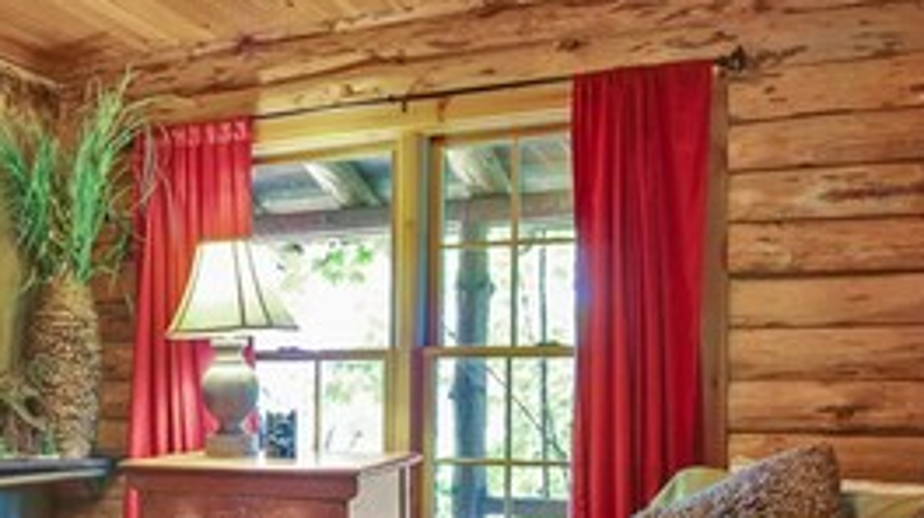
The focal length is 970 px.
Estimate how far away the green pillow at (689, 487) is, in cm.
222.5
